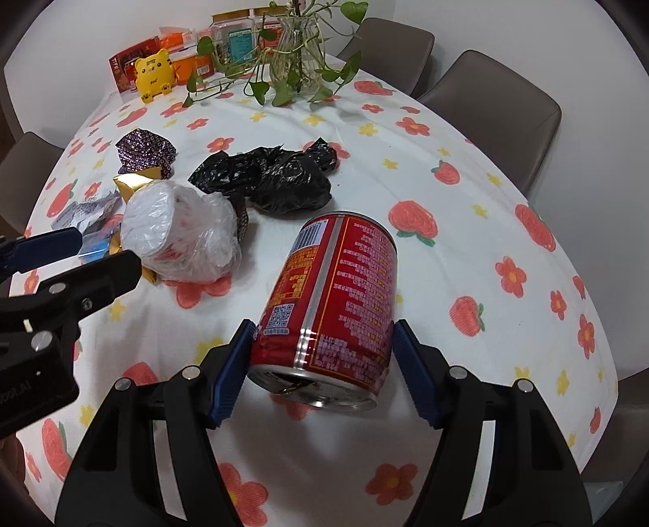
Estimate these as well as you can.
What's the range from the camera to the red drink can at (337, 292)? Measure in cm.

9.9 cm.

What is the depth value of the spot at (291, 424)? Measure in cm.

13.3 cm.

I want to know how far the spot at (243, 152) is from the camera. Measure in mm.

265 mm.

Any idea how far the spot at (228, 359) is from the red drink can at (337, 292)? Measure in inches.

2.0 in.

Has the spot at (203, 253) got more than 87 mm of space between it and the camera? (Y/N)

Y.

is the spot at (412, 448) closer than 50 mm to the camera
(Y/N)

N.

